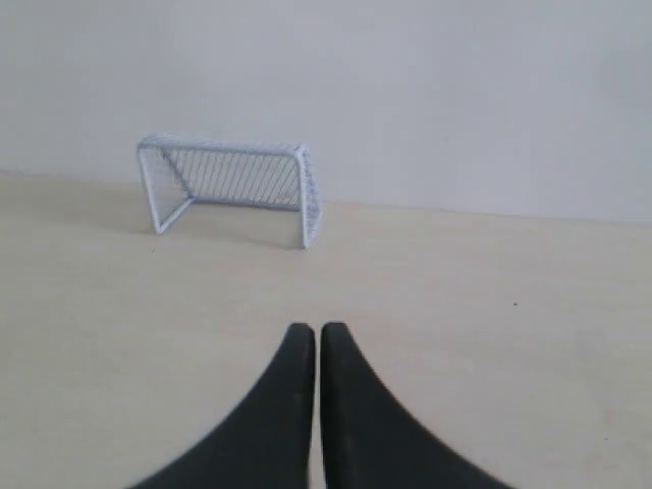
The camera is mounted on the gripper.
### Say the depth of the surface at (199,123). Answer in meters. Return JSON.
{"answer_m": 0.689}

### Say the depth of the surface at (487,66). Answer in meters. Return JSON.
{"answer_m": 0.565}

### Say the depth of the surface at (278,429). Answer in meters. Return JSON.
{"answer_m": 0.073}

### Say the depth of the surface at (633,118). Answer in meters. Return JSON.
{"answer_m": 0.561}

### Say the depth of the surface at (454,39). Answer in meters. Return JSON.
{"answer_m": 0.556}

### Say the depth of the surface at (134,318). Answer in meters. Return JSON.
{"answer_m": 0.518}

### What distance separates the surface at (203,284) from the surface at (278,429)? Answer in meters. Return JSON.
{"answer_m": 0.507}

